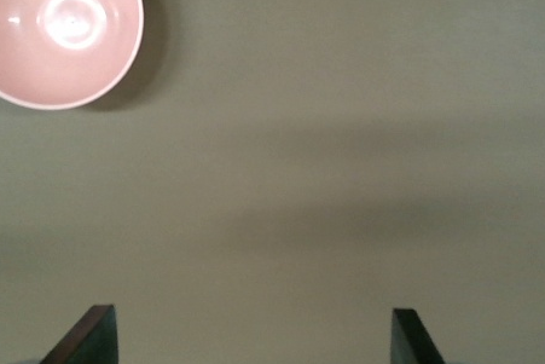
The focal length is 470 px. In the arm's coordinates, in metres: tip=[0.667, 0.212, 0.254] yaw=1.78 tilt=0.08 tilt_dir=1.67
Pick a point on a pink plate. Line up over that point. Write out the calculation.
Pink plate: at (42, 11)
Where the gripper would land: (250, 182)
Offset right in the image ≈ -0.160 m
Offset up in the image ≈ 0.144 m
Image right, in the arm's axes = (cos(yaw), sin(yaw)) = (cos(1.78), sin(1.78)) = (-0.208, 0.978)
Image up, in the arm's axes = (-sin(yaw), cos(yaw)) = (-0.978, -0.208)
Move = offset right * image right + offset up * image up = -0.160 * (-0.208, 0.978) + 0.144 * (-0.978, -0.208) = (-0.108, -0.186) m
Target = tip + move = (0.667, 0.212) + (-0.108, -0.186) = (0.559, 0.026) m
Distance to move = sqrt((-0.108)^2 + (-0.186)^2) = 0.215 m
Lined up before the move (within 0.02 m)? 0.215 >= 0.02, so no
